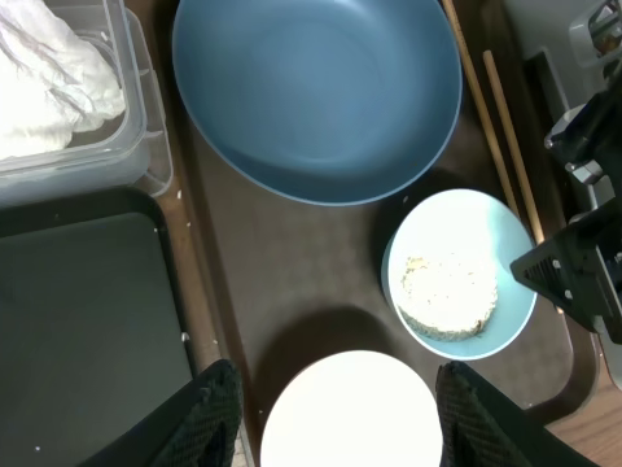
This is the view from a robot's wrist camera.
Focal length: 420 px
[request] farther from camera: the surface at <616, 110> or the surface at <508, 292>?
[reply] the surface at <508, 292>
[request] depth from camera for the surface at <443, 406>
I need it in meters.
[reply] 0.090 meters
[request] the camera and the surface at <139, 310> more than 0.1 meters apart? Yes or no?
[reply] yes
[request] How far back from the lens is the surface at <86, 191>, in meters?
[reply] 0.263 meters
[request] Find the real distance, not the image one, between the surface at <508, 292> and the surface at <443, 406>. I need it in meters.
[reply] 0.266 meters
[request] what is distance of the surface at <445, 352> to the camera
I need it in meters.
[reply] 0.294 meters
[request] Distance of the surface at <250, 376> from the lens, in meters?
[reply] 0.300 meters
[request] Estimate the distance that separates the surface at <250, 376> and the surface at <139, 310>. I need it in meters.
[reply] 0.089 meters
